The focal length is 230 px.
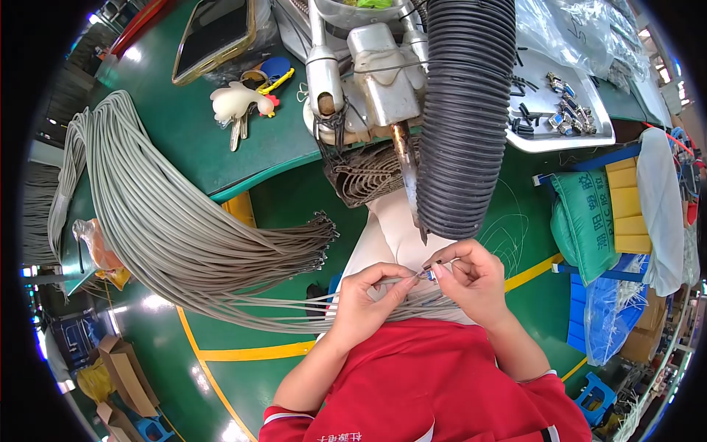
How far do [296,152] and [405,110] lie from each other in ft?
0.31

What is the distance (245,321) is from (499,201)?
1.05 meters

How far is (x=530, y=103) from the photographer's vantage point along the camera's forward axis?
0.17 metres

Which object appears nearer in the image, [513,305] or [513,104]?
[513,104]

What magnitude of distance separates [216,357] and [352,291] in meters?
1.17

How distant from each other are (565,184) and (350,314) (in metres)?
0.95

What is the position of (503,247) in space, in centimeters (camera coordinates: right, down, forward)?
(61.2, 8.8, 90.0)

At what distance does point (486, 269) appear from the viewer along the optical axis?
203mm

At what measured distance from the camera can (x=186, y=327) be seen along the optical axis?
0.86 meters

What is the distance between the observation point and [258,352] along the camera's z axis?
2.683ft

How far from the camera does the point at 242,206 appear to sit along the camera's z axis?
81.0 centimetres

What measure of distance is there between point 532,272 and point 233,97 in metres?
1.24

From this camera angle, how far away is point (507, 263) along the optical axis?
0.90m

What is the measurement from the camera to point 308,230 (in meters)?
0.55

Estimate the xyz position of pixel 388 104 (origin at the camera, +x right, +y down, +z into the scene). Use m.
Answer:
(0.012, -0.074, 0.122)

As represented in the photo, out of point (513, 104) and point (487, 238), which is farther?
point (487, 238)

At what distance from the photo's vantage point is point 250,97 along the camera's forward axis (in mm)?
149

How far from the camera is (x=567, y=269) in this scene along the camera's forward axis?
0.81m

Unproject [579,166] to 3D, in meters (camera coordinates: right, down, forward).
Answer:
(1.106, -0.323, 0.771)

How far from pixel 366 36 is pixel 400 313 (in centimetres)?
39.2
